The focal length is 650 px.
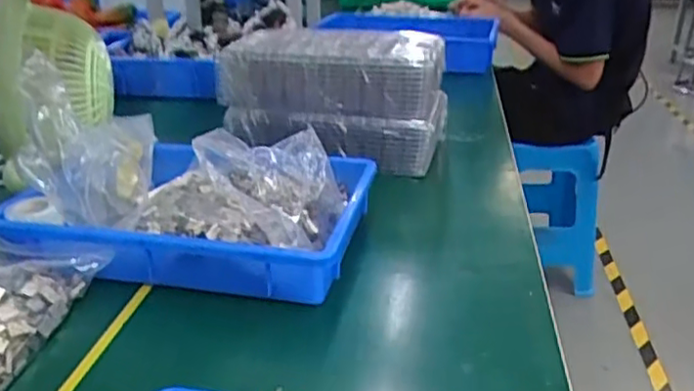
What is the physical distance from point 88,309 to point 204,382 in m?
0.140

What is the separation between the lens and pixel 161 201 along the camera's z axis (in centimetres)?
71.1

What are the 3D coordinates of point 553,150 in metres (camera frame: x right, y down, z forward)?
(0.580, -0.128, 1.817)

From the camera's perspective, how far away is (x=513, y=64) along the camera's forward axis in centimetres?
178.3

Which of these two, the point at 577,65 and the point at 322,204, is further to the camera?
the point at 577,65

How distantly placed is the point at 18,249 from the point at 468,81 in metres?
1.061

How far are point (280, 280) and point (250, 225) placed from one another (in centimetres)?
7.8

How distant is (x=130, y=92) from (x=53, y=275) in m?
0.768

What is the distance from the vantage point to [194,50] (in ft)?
4.301

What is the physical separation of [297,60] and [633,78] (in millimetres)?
1154

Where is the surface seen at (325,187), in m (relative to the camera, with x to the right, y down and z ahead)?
(-0.024, -0.009, 0.699)

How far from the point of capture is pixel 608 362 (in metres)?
1.708

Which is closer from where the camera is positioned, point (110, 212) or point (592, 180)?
point (110, 212)

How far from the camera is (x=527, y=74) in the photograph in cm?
183.3

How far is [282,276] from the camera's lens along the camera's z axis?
1.977 ft

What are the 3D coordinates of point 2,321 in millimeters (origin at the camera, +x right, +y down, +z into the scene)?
(-286, 104, 538)

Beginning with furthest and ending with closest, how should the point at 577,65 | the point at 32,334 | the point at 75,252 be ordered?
the point at 577,65 → the point at 75,252 → the point at 32,334

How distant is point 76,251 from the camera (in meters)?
0.635

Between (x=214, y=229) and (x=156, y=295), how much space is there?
0.316 feet

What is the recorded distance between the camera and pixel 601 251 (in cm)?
214.5

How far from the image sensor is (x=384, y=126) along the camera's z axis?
0.880 metres

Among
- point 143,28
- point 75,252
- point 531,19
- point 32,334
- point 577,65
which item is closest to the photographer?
point 32,334

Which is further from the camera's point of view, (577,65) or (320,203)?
(577,65)
